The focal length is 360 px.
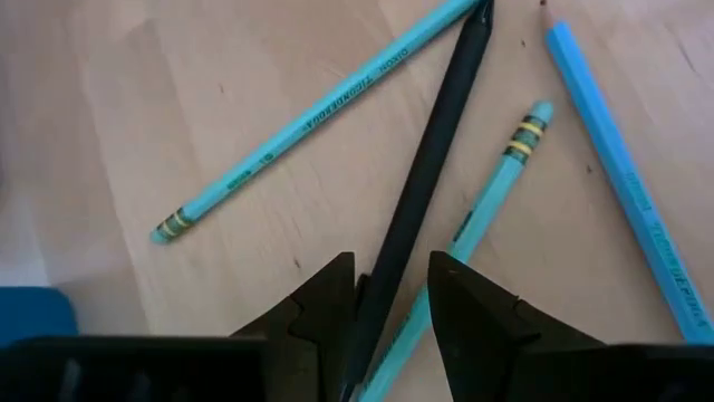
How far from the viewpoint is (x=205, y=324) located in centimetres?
14.4

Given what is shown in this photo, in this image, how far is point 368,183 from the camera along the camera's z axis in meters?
0.131

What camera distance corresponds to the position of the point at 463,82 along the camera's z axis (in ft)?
0.395

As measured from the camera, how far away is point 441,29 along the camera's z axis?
129 mm

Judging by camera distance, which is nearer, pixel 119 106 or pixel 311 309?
pixel 311 309

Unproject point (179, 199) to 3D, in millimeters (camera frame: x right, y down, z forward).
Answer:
(-77, -2, 153)

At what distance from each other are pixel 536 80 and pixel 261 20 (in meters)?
0.110

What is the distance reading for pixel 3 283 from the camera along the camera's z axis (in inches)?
6.95

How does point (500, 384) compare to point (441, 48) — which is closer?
point (500, 384)

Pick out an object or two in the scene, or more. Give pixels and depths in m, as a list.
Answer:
- black pen [430, 168]: 0.121 m
- pencil [490, 191]: 0.116 m

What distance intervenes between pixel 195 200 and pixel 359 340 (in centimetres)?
8.5

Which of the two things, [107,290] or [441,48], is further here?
[107,290]

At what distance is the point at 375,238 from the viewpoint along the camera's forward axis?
0.129 m

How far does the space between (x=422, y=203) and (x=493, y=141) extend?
3.2cm

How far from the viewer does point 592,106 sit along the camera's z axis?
4.33 inches

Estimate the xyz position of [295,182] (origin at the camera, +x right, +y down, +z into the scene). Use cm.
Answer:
(-2.5, -0.8, 13.9)

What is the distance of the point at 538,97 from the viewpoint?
0.118 metres
